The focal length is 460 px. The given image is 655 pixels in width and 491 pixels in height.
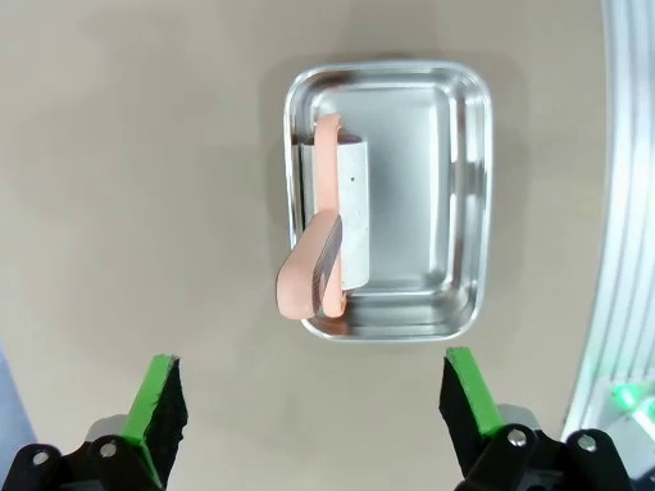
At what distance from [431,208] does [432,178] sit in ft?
0.074

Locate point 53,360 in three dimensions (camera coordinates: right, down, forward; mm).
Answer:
(-286, 123, 419)

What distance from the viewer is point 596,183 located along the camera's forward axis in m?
0.329

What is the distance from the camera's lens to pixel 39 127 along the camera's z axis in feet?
1.126

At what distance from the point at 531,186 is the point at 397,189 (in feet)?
0.345

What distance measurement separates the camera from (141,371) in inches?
16.13

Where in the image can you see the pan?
(460, 203)

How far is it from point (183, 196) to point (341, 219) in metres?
0.135

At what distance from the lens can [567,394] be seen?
39.0cm

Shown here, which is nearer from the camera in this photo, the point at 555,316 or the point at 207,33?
the point at 207,33

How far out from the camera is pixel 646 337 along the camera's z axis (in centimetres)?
52.7

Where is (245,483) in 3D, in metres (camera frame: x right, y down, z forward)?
(-0.085, 0.255, 0.447)

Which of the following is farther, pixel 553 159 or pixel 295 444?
pixel 295 444

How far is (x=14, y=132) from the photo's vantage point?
1.133 feet

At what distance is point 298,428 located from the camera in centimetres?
41.7

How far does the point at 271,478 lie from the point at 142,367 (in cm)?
17.6

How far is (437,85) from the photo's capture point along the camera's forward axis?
31.1 centimetres

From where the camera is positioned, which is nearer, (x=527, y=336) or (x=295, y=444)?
(x=527, y=336)
